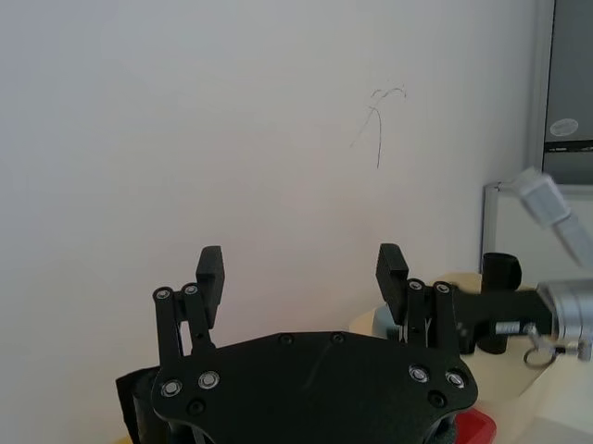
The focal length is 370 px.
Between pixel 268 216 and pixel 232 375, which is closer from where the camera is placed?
pixel 232 375

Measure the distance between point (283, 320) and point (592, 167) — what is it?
1019mm

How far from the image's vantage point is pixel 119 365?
1.346 feet

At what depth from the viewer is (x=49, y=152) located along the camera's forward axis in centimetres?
35.5

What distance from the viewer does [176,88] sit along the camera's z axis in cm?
42.7

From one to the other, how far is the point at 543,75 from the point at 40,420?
4.523 ft

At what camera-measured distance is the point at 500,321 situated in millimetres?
385

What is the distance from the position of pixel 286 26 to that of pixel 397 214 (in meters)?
0.40

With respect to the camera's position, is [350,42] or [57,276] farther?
[350,42]

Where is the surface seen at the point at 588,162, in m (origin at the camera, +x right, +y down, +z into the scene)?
(0.833, -0.174, 1.025)

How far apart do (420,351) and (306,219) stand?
45.7cm

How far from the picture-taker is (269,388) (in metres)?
0.11

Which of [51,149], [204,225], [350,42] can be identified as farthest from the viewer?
[350,42]

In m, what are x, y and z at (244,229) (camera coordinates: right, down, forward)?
(-0.070, 0.009, 0.498)

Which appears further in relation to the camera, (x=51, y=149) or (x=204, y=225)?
(x=204, y=225)

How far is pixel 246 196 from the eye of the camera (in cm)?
50.0

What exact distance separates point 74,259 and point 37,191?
0.07m

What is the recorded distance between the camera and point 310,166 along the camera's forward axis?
22.52 inches

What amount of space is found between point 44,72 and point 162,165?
139 millimetres

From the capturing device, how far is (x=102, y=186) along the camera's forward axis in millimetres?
388

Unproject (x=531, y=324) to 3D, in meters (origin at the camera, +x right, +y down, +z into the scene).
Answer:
(0.250, 0.107, 0.383)

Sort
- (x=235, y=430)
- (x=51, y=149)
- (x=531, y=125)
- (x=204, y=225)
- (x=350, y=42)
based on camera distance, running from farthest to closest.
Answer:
(x=531, y=125)
(x=350, y=42)
(x=204, y=225)
(x=51, y=149)
(x=235, y=430)

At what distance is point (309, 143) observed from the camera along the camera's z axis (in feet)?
1.86
